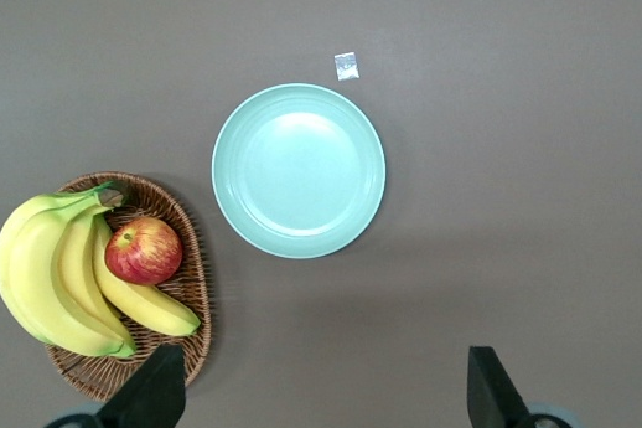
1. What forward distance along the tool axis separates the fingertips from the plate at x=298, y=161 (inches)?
15.8 in in the pointing direction.
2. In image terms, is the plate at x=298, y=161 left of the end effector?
Yes
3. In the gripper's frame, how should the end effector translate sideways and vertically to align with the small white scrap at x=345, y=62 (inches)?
Move 0.2 in left and 6.1 in up.
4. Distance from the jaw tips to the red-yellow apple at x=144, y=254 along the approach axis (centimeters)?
Around 34.5 cm to go.
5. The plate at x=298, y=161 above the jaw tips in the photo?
Yes.
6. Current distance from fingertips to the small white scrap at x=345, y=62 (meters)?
0.435 m, roughly.
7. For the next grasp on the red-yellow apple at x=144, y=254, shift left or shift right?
Going by the photo, left.
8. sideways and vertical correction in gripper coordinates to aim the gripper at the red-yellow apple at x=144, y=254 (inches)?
Move 8.6 in left and 2.2 in down.
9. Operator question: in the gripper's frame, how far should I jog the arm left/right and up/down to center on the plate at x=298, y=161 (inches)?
It's 2.4 in left and 1.6 in up.
